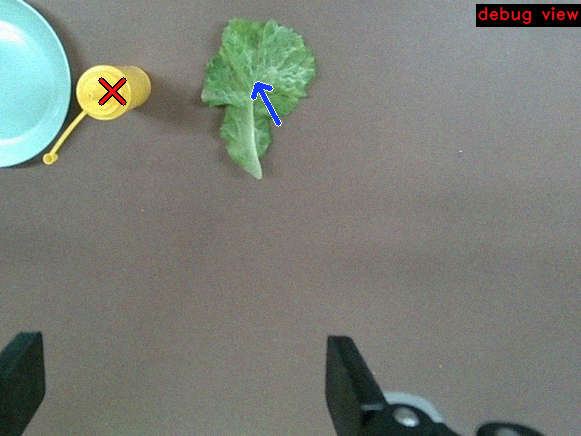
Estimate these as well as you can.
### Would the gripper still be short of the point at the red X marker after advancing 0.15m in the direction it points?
yes

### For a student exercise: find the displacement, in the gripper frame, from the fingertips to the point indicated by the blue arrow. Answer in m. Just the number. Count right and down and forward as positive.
0.054, -0.112, 0.382

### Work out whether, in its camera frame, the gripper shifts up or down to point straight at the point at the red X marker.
up

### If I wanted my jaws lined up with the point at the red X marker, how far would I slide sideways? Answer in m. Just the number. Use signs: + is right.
-0.079

